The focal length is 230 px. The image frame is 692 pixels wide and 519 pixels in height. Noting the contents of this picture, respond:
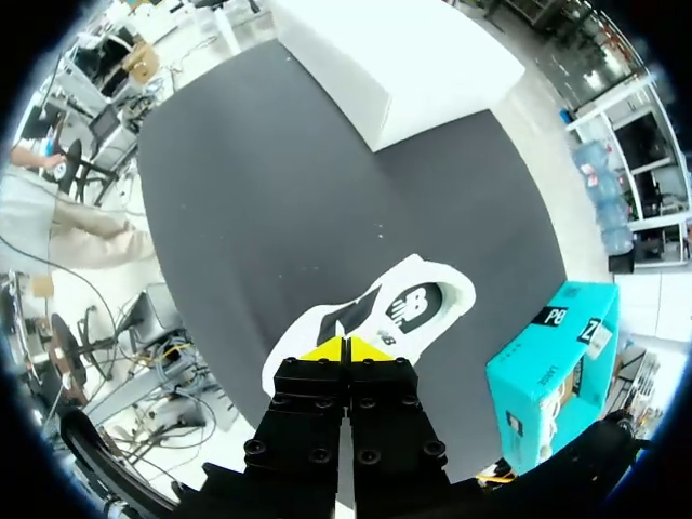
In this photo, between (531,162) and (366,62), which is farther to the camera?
(531,162)

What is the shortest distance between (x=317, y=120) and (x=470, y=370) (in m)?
0.489

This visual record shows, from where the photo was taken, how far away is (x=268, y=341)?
0.994ft

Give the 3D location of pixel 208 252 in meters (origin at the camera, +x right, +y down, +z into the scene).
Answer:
(-0.211, -0.003, 0.304)

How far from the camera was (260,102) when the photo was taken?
0.318m

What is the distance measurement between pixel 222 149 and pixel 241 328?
28.8 cm

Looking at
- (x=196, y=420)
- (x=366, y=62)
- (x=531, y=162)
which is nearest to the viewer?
(x=366, y=62)

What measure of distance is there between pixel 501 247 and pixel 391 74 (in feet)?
1.032

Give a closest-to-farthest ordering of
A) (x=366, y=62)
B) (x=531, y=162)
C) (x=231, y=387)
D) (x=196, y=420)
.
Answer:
(x=366, y=62)
(x=231, y=387)
(x=531, y=162)
(x=196, y=420)

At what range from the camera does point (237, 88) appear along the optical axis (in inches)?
12.51

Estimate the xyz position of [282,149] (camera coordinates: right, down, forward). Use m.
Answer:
(-0.098, -0.160, 0.316)

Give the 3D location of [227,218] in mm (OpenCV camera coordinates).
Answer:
(-178, -53, 308)

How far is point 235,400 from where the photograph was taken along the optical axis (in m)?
0.295

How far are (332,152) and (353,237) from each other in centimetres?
13.2

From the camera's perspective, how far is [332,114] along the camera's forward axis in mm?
322

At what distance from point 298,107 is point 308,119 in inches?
1.31

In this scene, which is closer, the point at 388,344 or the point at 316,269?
the point at 388,344

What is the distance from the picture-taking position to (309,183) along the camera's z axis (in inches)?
12.42

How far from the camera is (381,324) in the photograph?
0.761ft

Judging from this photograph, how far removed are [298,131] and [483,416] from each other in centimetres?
63.0

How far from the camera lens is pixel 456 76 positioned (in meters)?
0.183

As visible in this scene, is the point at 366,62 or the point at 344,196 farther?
the point at 344,196

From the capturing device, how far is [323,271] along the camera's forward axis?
1.021 ft
